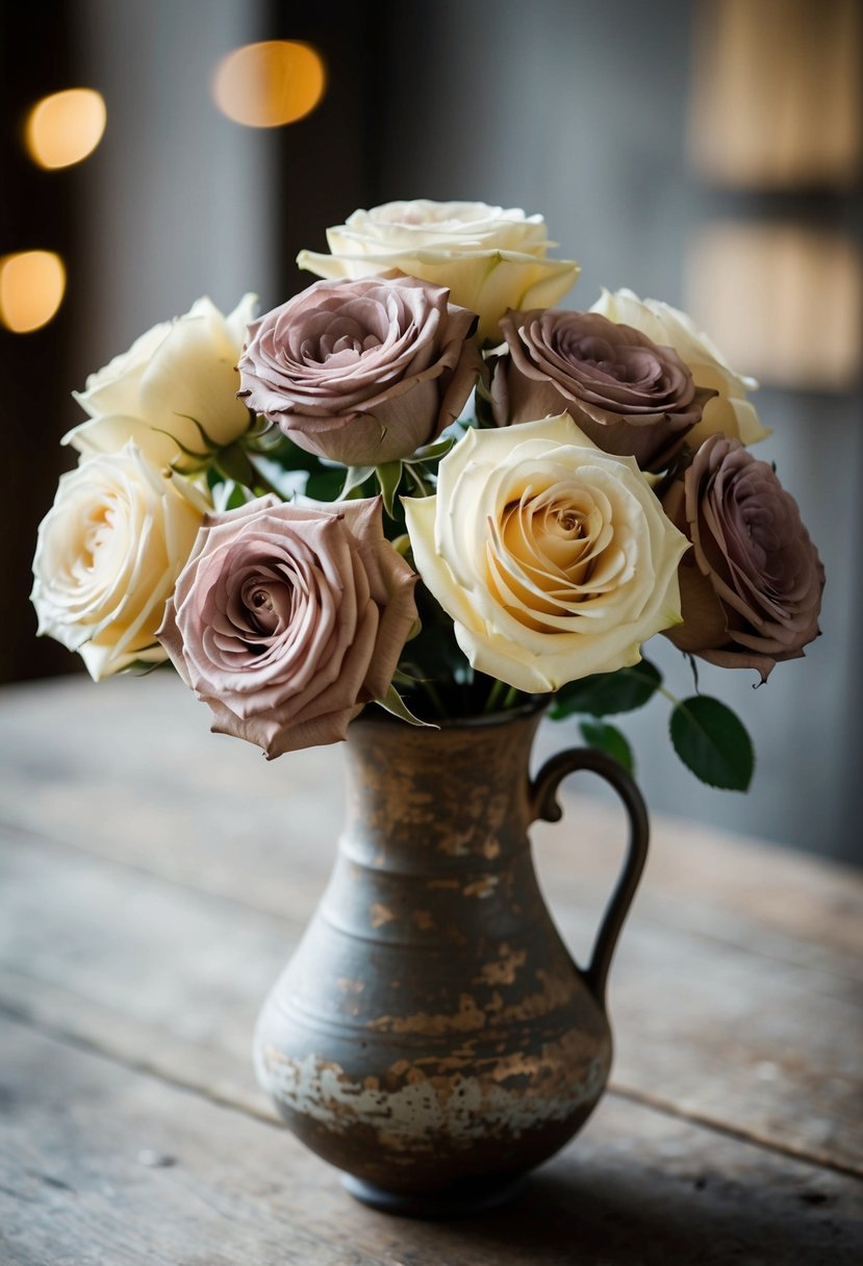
The longest visible dimension of the rose bouquet is 27 centimeters.
Physically, the vase handle is about 11 centimeters in length.
The span of the mauve rose located at (288, 621) from edge to edge is 10 centimeters.
Width-wise, the vase neck comes in at 7 centimeters.
In this image, the depth of the rose bouquet is roughly 72 centimeters.
